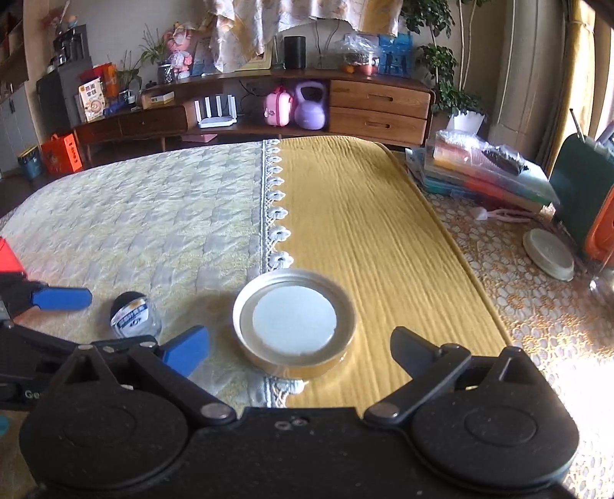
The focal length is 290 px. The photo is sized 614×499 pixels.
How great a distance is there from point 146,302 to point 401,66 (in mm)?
1713

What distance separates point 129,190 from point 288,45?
1472 mm

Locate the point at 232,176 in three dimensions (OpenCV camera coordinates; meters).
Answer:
(-0.090, -0.112, 0.355)

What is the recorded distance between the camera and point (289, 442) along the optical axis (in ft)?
0.16

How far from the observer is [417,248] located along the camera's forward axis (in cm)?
25.4

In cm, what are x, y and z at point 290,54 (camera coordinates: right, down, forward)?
(-6.1, -118.0, 131.6)

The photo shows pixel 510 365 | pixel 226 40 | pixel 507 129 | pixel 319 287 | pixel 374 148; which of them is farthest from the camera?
pixel 226 40

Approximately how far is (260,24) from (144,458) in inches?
69.18

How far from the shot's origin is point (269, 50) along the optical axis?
1.31m

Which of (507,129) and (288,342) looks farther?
(507,129)

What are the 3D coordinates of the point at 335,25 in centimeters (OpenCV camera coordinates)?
(19.2, -134.9, 120.4)

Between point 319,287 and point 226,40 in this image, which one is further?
point 226,40

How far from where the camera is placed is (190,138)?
1.69m

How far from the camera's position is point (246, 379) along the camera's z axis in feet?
0.54

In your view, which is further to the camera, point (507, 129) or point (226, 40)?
point (226, 40)

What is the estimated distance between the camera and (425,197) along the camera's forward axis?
324 millimetres

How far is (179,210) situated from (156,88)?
5.460 ft

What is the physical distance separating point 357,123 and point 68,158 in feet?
6.93

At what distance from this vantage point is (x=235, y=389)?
0.525ft

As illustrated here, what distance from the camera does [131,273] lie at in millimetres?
231

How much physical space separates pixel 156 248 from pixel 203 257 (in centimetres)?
5.6

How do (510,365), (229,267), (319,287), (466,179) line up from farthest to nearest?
(466,179)
(229,267)
(319,287)
(510,365)

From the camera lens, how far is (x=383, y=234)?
26.7 cm
